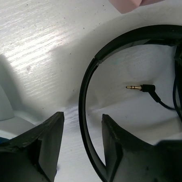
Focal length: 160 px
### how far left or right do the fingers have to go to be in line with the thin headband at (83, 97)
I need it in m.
Maybe 0.002 m to the right.

